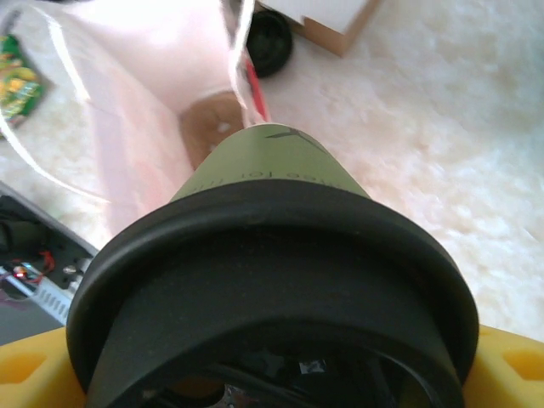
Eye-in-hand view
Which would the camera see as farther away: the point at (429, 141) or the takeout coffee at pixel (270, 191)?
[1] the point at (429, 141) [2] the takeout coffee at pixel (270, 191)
1
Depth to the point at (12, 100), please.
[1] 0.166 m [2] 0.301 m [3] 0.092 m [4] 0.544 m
4
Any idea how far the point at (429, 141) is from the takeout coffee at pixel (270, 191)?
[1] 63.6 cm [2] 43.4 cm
2
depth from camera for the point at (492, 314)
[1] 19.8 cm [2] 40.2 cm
2
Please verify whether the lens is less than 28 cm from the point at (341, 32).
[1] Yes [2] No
2
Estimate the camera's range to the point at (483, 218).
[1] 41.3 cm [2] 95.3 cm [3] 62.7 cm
1
